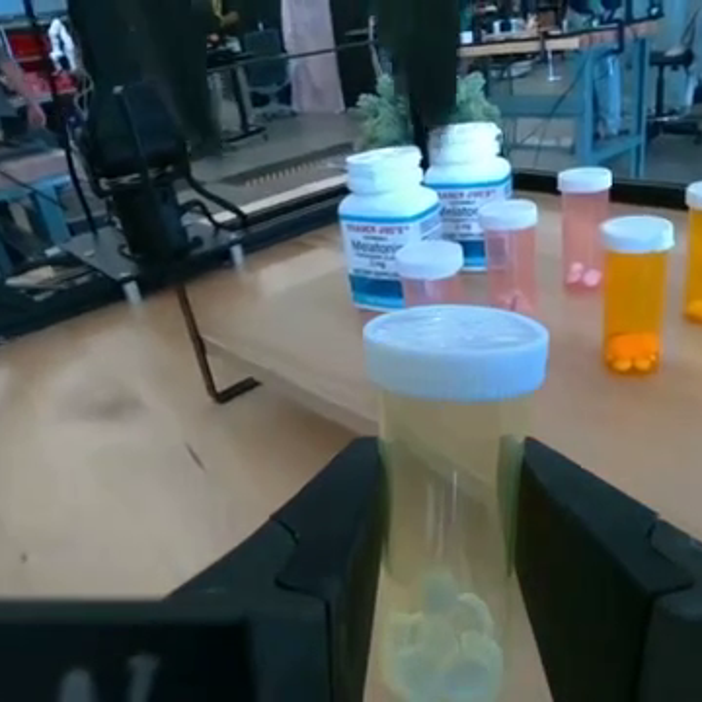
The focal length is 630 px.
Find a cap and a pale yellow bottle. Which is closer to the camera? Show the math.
Cap: pixel (634, 234), depth ≈ 23.2 cm
Pale yellow bottle: pixel (453, 353), depth ≈ 7.8 cm
Compare the depths: 7.8 < 23.2
Closer to the camera: pale yellow bottle
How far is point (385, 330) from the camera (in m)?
0.09
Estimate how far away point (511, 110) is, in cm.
456.2
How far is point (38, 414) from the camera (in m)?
0.40
